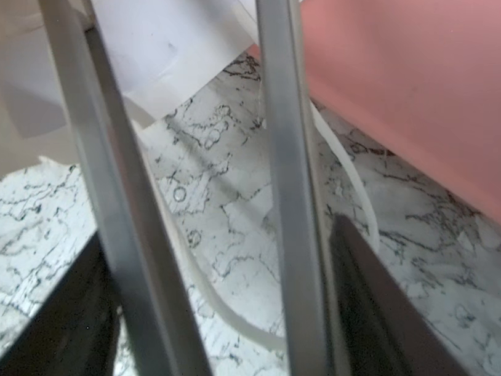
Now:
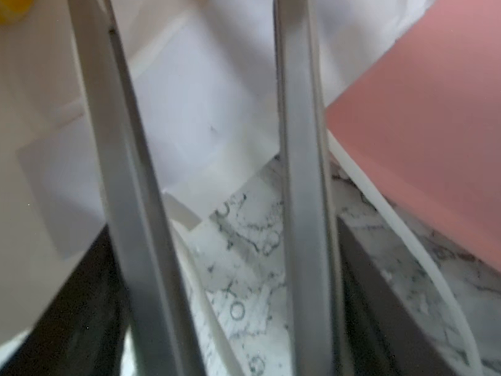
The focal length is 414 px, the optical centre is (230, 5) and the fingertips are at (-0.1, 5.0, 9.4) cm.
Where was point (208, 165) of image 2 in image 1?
[164, 75]
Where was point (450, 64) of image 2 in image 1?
out of view
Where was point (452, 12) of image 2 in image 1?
out of view
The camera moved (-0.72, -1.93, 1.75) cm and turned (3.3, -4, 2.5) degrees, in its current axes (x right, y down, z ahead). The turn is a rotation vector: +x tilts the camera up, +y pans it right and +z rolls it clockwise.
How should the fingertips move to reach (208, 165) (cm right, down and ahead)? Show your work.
Same point in image 1: (164, 75)
Lens distortion: small
With the camera's turn undone = (164, 75) rotated by (-3.3, 4, -2.5) degrees = (196, 101)
Shift in y = 101 − 165 = -64 px
Pixels from centre = 101 − 5 = 96 px
Depth = (focal length × move down − pixels from centre × move ahead) / shift = (414 × (-1.93) − 96 × 1.75) / (-64) = (-799.02 − 168) / (-64) = -967.02 / (-64) = 15.1 cm
Right of the camera ≈ -0.8 cm
Down from the camera ≈ 5.4 cm
Offset = (right, down, depth) − fingertips = (-0.8, 5.4, 15.1) − (-0.1, 5.0, 9.4) = (-0.7, 0.4, 5.7) cm
Would the fingertips close on that exact spot? no
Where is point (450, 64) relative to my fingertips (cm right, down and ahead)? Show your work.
Same point in image 1: out of view, so can't triangulate
Estimated depth ≈ 16.2 cm
Right of the camera ≈ 8.7 cm
Down from the camera ≈ 2.1 cm
Offset = (right, down, depth) − fingertips = (8.7, 2.1, 16.2) − (-0.1, 5.0, 9.4) = (8.8, -2.9, 6.8) cm
Would the fingertips close on that exact spot? no
